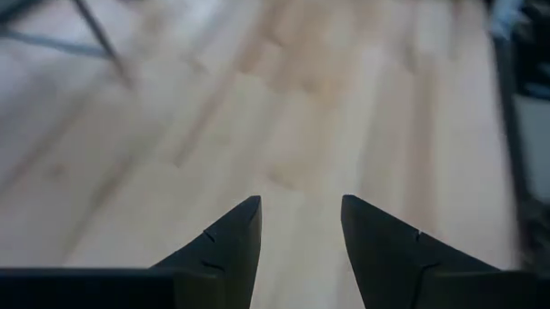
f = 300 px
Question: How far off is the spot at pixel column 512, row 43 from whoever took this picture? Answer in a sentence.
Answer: Relative to the camera, the spot at pixel column 512, row 43 sits at a depth of 39.9 centimetres.

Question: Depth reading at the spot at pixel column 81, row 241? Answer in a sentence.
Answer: The camera is separated from the spot at pixel column 81, row 241 by 26.6 centimetres.

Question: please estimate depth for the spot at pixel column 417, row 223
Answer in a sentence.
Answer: In this image, the depth of the spot at pixel column 417, row 223 is roughly 25.9 centimetres.

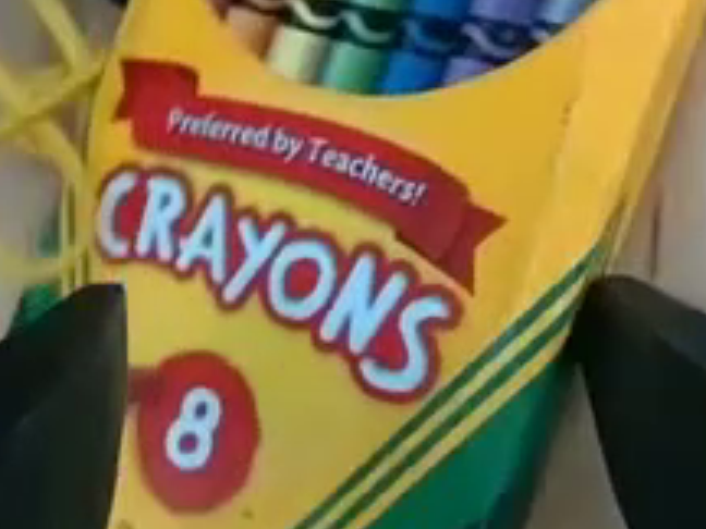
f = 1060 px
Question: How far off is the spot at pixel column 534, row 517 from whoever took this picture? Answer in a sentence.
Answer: Relative to the camera, the spot at pixel column 534, row 517 sits at a depth of 11.1 centimetres.

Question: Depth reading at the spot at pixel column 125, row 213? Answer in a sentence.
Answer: The camera is separated from the spot at pixel column 125, row 213 by 12.4 centimetres.

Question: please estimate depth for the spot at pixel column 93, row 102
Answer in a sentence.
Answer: In this image, the depth of the spot at pixel column 93, row 102 is roughly 12.9 centimetres.

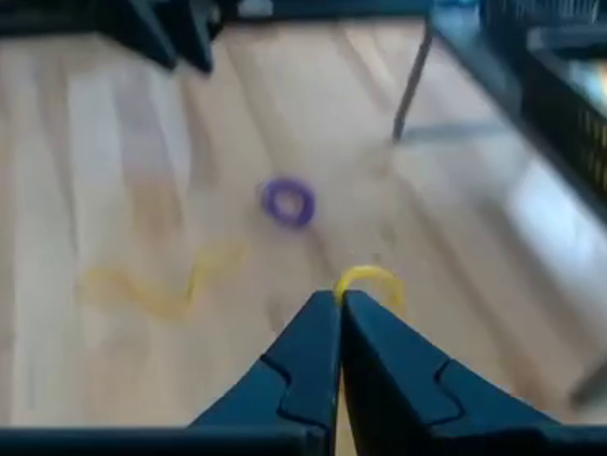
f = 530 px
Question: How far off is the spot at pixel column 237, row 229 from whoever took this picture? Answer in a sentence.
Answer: Relative to the camera, the spot at pixel column 237, row 229 sits at a depth of 45.7 centimetres.

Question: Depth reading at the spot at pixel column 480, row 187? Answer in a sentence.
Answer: The camera is separated from the spot at pixel column 480, row 187 by 53.7 centimetres.

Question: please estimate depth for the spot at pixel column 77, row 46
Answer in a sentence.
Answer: In this image, the depth of the spot at pixel column 77, row 46 is roughly 60.9 centimetres.

